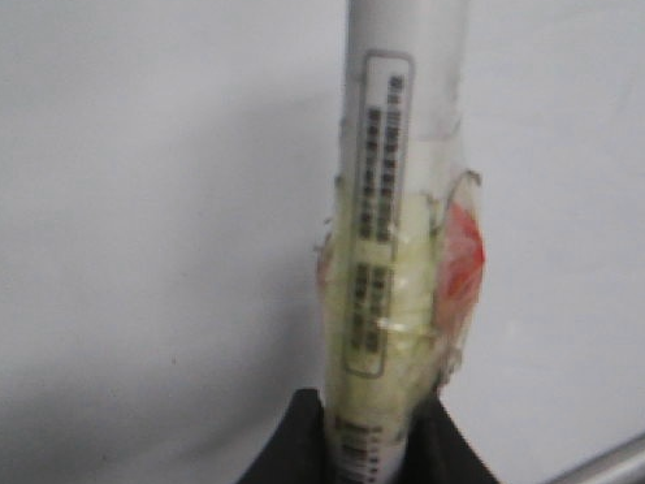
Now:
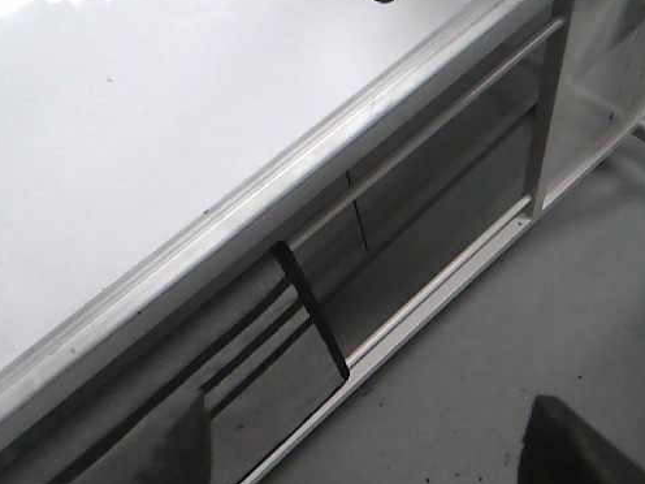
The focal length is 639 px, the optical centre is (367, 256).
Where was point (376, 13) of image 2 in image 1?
out of view
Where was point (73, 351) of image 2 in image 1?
out of view
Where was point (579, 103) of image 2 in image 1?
out of view
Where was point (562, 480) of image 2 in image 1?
on the gripper
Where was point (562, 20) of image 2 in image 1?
out of view
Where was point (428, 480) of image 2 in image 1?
out of view
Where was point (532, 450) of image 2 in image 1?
on the gripper
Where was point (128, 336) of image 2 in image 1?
out of view
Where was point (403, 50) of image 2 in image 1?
out of view
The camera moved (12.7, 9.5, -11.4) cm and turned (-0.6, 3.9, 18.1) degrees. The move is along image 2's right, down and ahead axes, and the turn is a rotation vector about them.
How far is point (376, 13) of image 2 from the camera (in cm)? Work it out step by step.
Same point in image 1: out of view, so can't triangulate
Depth by eye ≈ 34.1 cm
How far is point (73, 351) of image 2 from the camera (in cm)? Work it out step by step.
Same point in image 1: out of view, so can't triangulate
Depth by eye ≈ 30.4 cm
